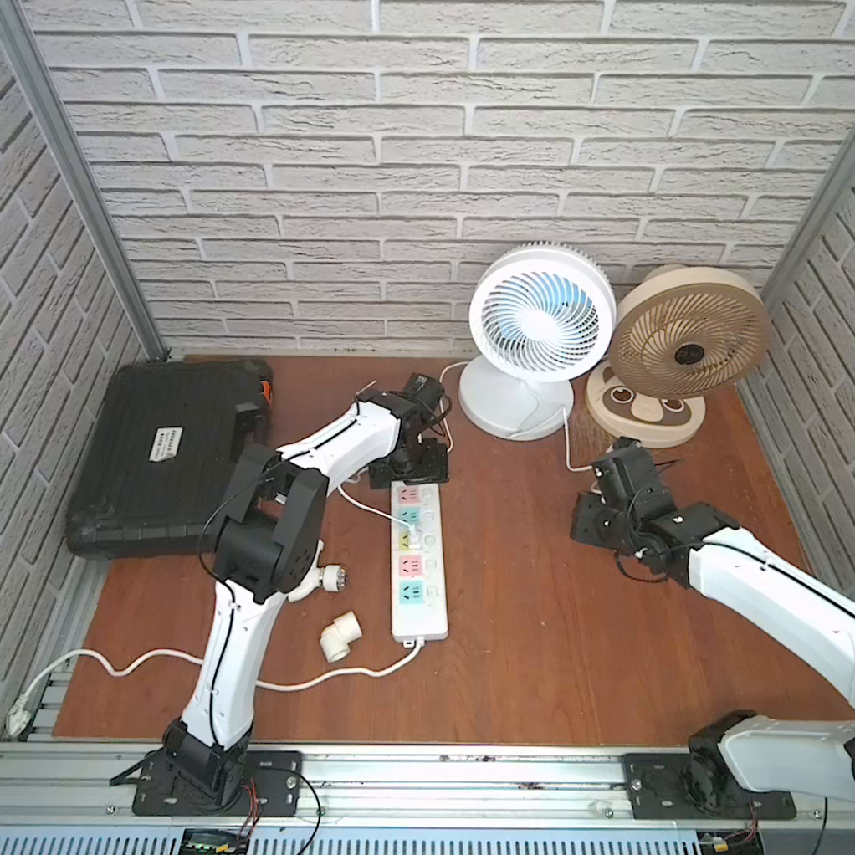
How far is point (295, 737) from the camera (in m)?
0.795
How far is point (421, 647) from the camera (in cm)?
85.0
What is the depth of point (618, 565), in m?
0.761
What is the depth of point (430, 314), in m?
1.190
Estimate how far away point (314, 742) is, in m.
0.794
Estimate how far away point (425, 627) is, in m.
0.858
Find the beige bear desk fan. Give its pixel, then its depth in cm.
(682, 338), 92.3 cm
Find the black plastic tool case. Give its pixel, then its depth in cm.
(173, 450), 98.6 cm
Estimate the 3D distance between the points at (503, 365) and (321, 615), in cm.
48.1
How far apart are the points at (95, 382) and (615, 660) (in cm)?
94.4
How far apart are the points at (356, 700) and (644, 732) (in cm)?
38.5
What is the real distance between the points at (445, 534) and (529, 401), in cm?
30.4
